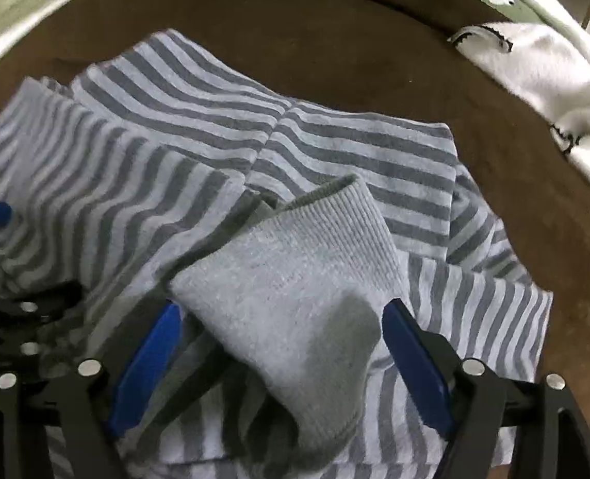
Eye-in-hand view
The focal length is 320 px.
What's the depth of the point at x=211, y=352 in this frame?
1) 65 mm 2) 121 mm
2
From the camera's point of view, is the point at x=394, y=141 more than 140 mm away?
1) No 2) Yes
2
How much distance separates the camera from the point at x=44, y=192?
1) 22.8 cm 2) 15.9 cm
2
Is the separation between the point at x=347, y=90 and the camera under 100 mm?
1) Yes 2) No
2
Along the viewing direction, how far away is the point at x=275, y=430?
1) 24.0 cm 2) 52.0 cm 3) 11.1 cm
3
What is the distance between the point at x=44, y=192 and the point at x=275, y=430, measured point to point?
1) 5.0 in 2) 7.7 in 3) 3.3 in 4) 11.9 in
2
